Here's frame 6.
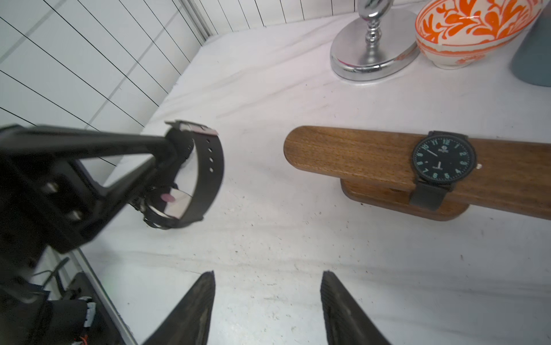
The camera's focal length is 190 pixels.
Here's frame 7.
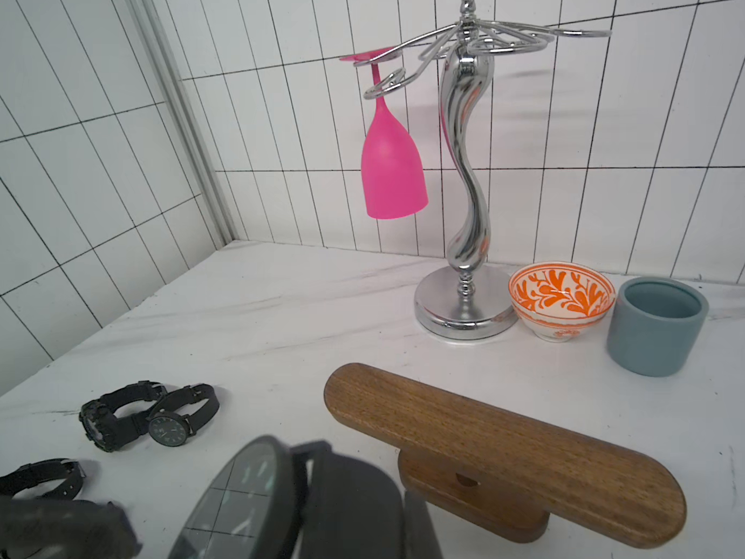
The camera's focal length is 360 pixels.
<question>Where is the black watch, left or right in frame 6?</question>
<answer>Right.</answer>
